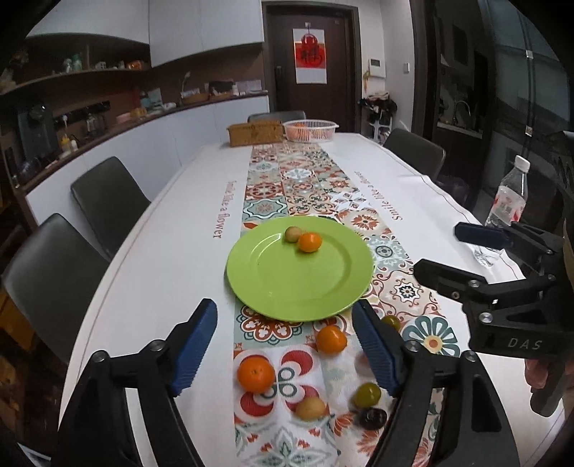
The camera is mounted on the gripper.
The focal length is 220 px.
If the camera can't move and both are equally far away, which of the small orange fruit at (255, 373) or the green plate at (283, 282) would need a more wide-angle setting to fill the picture?
the green plate

Someone mistakenly called the bigger of these two the smaller one. Which did they call smaller, the green plate at (283, 282) or the small orange fruit at (255, 373)?
the green plate

